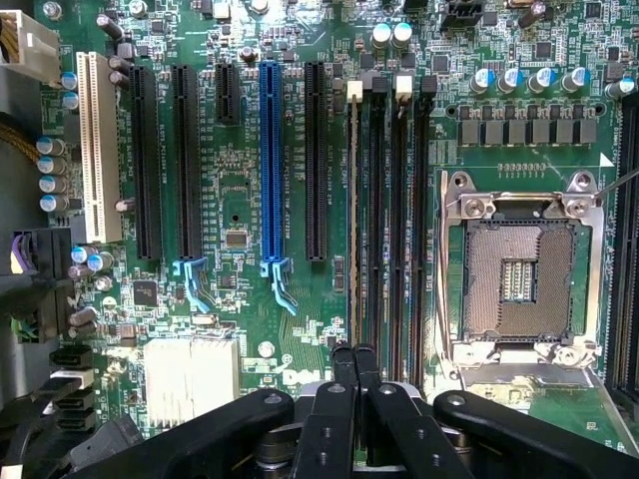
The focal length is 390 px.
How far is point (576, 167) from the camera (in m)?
0.180
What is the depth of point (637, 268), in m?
0.182
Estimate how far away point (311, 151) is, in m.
0.182
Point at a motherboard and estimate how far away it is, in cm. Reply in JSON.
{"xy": [283, 180], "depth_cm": 18.8}
